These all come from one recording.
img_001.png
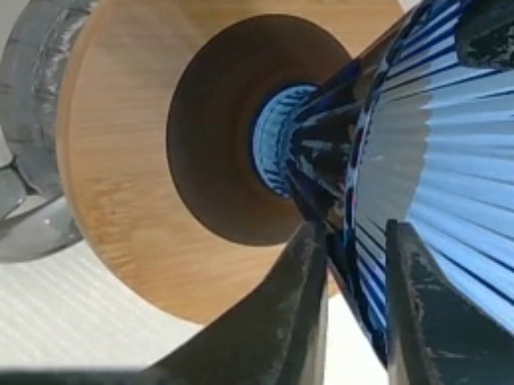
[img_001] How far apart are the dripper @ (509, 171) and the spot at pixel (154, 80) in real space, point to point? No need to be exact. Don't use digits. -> nine centimetres
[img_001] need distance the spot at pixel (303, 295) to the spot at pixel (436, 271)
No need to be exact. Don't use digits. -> two centimetres
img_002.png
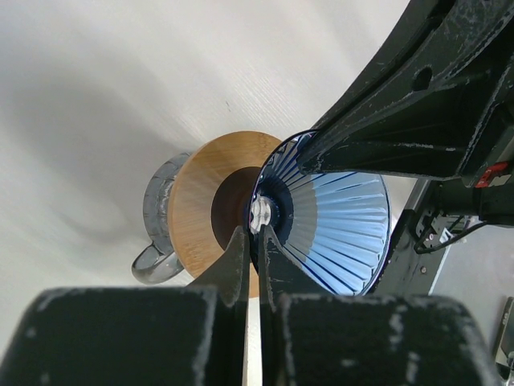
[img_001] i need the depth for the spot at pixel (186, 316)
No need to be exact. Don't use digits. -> twenty-three centimetres
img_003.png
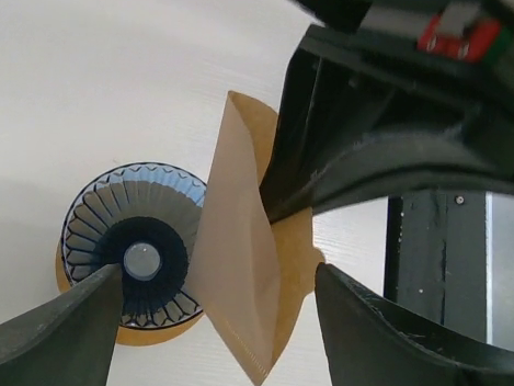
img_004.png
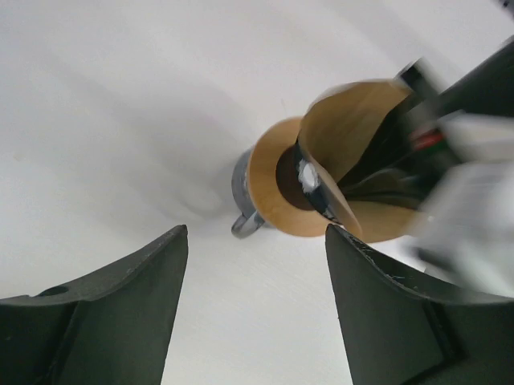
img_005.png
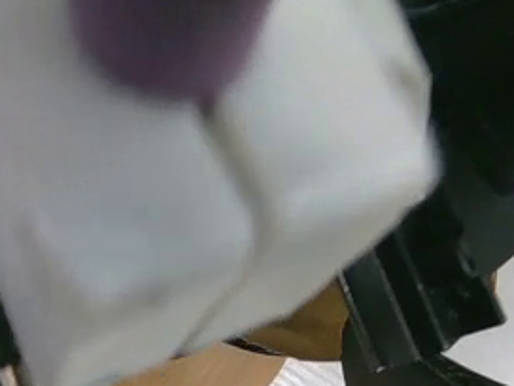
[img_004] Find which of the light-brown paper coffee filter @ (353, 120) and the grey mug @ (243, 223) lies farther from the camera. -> the grey mug
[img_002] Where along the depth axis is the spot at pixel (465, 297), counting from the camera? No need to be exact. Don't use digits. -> sixty centimetres
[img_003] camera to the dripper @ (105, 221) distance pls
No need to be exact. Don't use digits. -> twenty-six centimetres
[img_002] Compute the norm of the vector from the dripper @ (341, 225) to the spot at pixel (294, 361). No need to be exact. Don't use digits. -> seventeen centimetres
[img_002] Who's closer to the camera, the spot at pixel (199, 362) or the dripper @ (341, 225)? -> the spot at pixel (199, 362)
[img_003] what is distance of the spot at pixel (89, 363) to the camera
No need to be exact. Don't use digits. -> eleven centimetres
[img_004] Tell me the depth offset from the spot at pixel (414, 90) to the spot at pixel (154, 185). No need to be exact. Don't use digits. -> seventeen centimetres
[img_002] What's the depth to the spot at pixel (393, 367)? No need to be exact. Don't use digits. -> three centimetres
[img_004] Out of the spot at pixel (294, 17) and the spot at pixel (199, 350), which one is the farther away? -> the spot at pixel (294, 17)
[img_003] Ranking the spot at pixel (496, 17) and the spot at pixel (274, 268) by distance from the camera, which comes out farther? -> the spot at pixel (274, 268)
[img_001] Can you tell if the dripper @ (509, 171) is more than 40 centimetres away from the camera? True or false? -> false
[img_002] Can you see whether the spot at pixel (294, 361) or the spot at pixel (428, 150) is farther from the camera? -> the spot at pixel (428, 150)
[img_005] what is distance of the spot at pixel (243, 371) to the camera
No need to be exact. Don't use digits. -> twenty-six centimetres
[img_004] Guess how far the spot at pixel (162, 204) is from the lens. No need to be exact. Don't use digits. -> thirty-seven centimetres
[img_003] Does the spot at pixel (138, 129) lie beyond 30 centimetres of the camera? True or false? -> true
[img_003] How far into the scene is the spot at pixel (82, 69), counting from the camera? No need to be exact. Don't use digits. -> forty-four centimetres
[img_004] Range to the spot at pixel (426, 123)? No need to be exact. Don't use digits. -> fifteen centimetres
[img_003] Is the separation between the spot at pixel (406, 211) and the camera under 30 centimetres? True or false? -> false
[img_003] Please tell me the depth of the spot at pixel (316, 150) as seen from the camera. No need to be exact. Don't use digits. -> seventeen centimetres
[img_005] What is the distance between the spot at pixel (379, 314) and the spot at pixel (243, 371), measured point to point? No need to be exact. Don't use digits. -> sixteen centimetres
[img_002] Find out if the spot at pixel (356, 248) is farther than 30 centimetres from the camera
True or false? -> false
